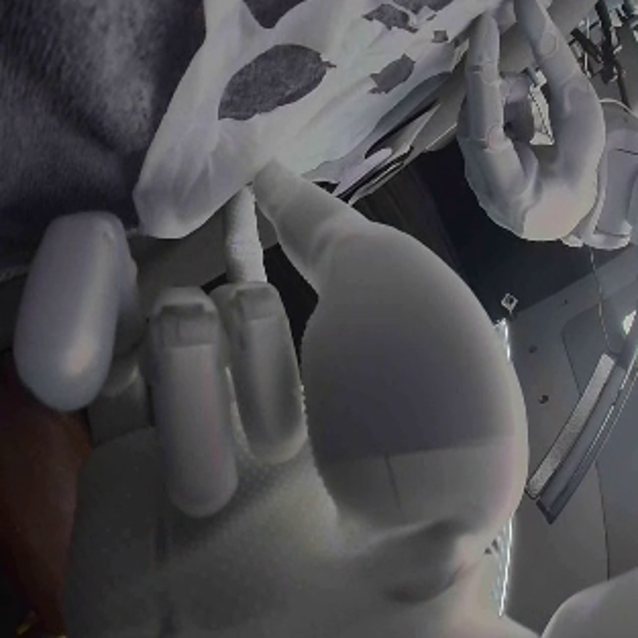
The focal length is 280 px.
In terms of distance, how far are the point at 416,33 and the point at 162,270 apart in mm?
198

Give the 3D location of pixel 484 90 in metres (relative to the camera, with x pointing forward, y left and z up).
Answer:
(0.128, -0.105, 0.107)

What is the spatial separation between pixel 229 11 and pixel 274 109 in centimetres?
4.7

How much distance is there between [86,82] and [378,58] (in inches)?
4.48

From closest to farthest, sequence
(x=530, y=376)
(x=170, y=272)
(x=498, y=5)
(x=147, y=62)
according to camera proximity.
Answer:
(x=147, y=62)
(x=498, y=5)
(x=170, y=272)
(x=530, y=376)

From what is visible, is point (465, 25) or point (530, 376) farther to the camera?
point (530, 376)

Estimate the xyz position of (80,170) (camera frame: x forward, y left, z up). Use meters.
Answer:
(0.051, 0.063, 0.029)

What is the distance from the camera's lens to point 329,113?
122mm

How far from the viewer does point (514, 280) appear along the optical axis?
6.766ft

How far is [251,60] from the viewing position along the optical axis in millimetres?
61

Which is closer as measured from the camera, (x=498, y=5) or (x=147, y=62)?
(x=147, y=62)

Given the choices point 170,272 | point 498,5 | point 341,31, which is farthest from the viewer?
point 170,272

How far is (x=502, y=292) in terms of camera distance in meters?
2.136

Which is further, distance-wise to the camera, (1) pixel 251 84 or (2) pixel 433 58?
(2) pixel 433 58

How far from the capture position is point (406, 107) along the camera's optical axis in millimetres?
188

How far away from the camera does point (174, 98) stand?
0.054 metres

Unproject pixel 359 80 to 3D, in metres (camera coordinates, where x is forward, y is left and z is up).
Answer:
(0.110, -0.021, 0.090)

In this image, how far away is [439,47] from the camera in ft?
0.396

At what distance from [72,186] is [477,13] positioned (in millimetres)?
197

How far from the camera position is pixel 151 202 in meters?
0.084

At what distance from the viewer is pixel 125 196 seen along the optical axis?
73mm

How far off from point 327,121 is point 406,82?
65mm
